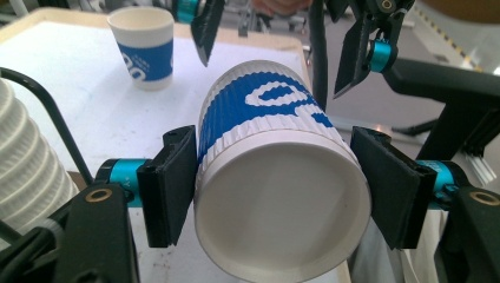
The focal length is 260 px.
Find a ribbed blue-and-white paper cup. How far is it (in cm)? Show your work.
Location: (282, 198)
Endpoints: (198, 171), (361, 171)
Apparent size = 361 - 198 = 163 px
True size ≈ 4.8 cm
Distance from the camera = focal length · true size / apparent size = 260 · 4.8 / 163 = 7.7 cm
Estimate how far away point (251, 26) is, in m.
1.757
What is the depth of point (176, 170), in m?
0.076
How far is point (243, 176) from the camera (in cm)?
7.4
